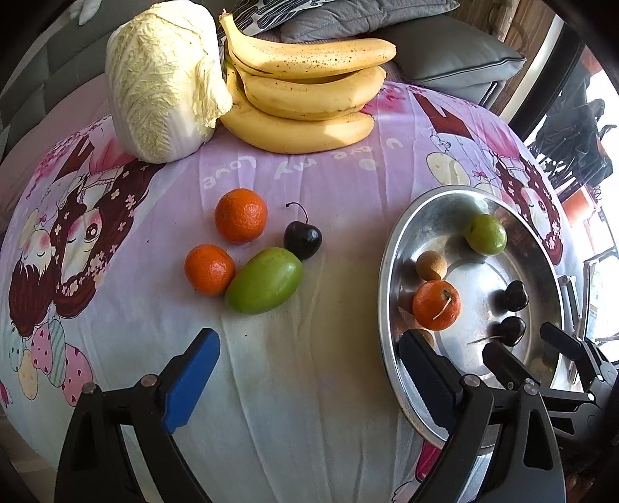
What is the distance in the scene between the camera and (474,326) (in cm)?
16.5

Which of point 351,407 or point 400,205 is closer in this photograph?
point 351,407

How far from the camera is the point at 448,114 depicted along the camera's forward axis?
0.902 ft

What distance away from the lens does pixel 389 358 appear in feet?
0.411

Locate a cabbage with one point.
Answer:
(162, 77)

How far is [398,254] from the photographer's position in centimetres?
15.6

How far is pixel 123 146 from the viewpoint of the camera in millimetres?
161

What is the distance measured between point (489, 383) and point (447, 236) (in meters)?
0.143

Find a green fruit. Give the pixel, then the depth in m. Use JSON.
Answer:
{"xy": [264, 285], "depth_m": 0.142}

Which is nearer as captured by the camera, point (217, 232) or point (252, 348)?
point (252, 348)

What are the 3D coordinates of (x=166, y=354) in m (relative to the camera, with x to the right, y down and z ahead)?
(-0.104, 0.065, 0.144)

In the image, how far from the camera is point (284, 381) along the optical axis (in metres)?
0.145

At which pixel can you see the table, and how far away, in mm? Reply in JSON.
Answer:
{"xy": [309, 406], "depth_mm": 138}

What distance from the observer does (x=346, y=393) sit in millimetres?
143

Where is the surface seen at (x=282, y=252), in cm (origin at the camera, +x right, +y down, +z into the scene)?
(-1.6, -0.9, 15.2)

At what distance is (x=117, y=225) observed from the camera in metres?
0.177

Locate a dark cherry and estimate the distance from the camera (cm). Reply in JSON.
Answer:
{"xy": [302, 239], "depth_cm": 16.4}

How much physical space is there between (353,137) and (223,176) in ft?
0.451

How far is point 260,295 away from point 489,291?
0.204m

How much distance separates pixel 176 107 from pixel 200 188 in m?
0.078

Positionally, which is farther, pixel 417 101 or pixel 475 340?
pixel 417 101
